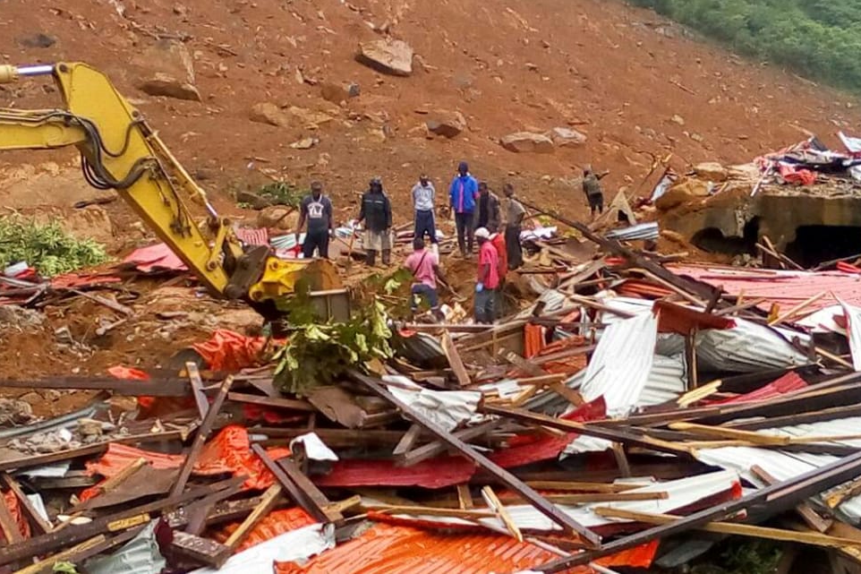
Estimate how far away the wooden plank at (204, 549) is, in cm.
484.8
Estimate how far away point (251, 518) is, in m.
5.229
